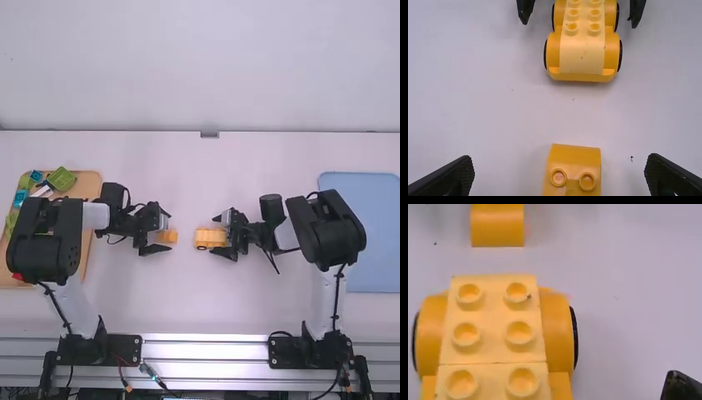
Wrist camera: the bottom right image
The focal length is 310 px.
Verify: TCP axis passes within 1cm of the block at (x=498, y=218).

no

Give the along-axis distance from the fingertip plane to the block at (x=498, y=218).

Roughly 10.3cm ahead of the tips.

